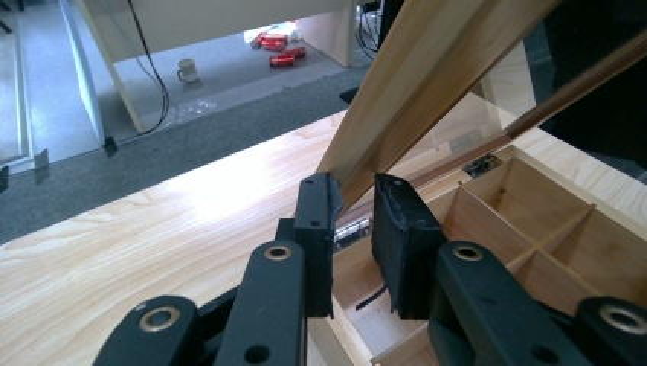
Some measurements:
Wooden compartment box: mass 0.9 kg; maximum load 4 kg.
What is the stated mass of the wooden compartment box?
0.9 kg
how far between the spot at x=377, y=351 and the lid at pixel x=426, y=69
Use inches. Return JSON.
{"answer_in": 8.9}
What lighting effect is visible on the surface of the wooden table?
A bright, glossy reflection.
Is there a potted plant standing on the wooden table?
No.
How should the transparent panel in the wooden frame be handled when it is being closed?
Lower it slowly and gently.
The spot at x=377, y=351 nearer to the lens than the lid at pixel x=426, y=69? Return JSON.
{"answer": false}
